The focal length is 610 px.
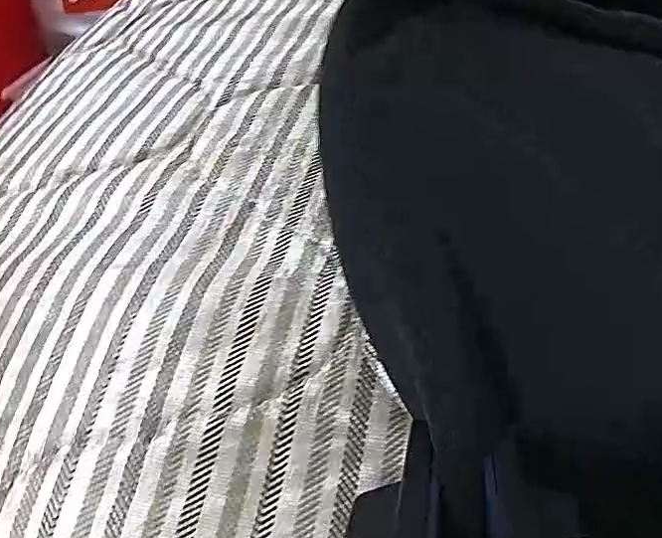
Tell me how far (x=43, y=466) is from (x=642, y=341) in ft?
0.472

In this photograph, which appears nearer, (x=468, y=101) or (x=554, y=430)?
(x=554, y=430)

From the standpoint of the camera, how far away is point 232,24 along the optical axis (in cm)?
26.3

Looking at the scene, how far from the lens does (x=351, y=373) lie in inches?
5.44

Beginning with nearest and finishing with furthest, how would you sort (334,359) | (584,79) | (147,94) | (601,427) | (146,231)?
(601,427) < (334,359) < (146,231) < (584,79) < (147,94)

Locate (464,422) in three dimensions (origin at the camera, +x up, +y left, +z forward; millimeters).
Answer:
(-29, -25, 110)

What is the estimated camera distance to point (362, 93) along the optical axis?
0.186 metres

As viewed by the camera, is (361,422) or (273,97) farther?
(273,97)

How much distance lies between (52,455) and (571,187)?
155mm

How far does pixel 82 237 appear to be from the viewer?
0.174 metres

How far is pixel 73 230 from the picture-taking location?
17.7cm

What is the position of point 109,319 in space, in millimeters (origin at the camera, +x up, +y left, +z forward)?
(-13, 58, 152)

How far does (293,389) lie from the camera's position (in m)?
0.136

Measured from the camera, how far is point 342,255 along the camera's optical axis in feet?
0.488

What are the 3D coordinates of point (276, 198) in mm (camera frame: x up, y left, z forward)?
(21, 16, 181)

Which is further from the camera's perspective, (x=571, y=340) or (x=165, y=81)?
(x=165, y=81)

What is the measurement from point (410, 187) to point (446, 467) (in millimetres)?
83

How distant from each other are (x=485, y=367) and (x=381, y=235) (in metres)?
0.041

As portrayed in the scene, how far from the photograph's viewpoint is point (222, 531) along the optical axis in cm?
11.4

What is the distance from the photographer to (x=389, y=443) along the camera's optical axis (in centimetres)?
12.5

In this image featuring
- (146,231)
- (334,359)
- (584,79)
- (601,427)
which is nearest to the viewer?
(601,427)

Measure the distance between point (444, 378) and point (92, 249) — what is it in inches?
4.35

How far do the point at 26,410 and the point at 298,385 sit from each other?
0.229 ft
